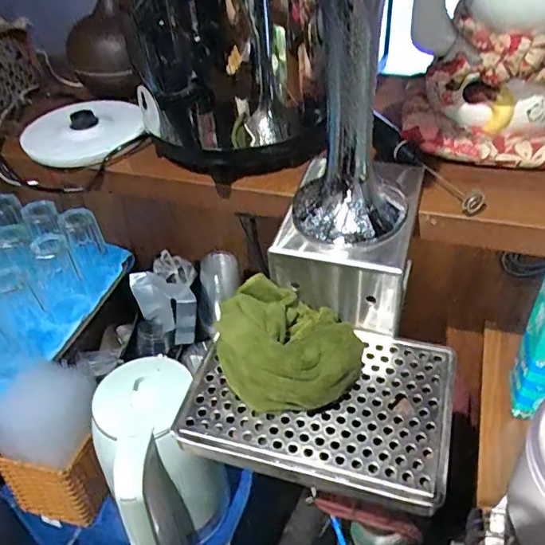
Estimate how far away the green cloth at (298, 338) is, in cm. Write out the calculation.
Opposite edges: (216, 345), (364, 346)
Actual size ~ 13.8 cm
Size in pixels = sqrt((364 - 216)**2 + (346 - 345)**2) = 148 px
Focal length ~ 530 px
Distance = focal length * actual size / size in pixels = 530 * 13.8 / 148 = 49.4 cm
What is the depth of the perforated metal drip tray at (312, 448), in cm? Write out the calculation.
Opposite edges: (195, 374), (451, 438)
Actual size ~ 24.5 cm
Size in pixels = sqrt((451 - 195)**2 + (438 - 374)**2) = 264 px
Distance = focal length * actual size / size in pixels = 530 * 24.5 / 264 = 49.2 cm
